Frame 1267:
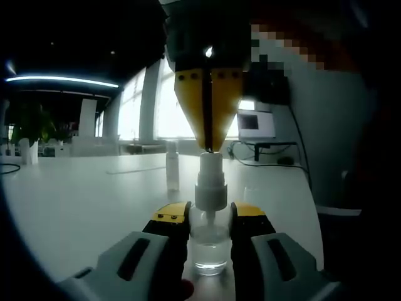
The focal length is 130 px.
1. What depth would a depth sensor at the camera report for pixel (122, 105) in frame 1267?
3.45 m.
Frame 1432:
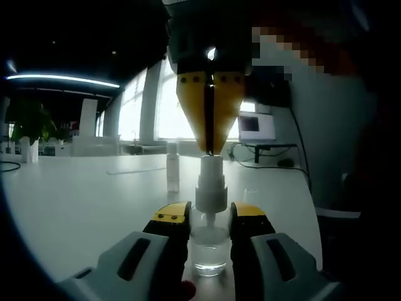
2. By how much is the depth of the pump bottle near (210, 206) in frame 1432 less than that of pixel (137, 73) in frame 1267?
2.91 m.
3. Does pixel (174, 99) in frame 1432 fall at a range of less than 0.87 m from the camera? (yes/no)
No.
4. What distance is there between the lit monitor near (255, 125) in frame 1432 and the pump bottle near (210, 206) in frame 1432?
0.99 m.
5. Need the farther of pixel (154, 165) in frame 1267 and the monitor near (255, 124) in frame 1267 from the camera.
The monitor near (255, 124) in frame 1267.
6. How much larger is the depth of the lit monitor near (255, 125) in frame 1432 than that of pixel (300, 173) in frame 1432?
0.51 m.
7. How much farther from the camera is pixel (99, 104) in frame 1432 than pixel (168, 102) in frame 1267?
1.73 m.
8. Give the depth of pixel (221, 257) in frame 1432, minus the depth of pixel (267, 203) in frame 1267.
-0.11 m.
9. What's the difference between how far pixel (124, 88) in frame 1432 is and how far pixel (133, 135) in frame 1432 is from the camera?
0.56 m.
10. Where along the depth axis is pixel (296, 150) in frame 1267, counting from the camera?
0.87 m.
